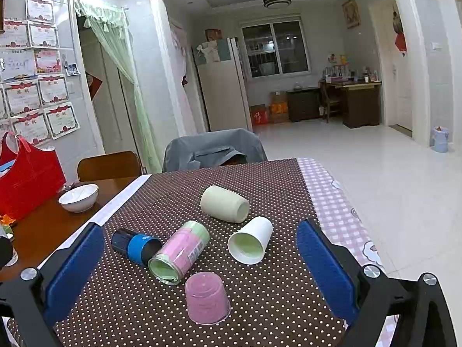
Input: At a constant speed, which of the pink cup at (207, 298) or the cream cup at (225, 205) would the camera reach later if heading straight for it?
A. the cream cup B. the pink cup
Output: A
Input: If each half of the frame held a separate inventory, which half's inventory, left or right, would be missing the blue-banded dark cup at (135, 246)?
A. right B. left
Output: A
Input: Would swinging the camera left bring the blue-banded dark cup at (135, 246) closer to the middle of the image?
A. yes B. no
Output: A
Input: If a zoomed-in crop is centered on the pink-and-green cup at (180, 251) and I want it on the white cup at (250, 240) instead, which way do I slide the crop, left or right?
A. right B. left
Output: A
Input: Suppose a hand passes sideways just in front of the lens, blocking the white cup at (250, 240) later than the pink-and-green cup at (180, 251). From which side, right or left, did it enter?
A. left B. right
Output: A
